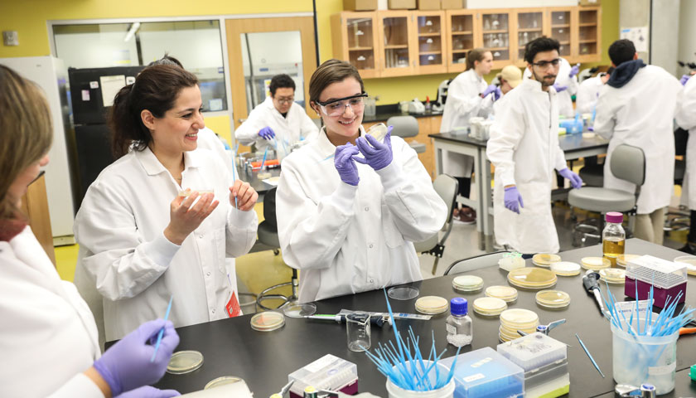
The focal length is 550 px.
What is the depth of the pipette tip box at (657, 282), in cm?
160.9
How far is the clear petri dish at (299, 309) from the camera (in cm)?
172.3
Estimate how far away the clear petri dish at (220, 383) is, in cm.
130.9
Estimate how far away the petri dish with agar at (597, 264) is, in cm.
193.5
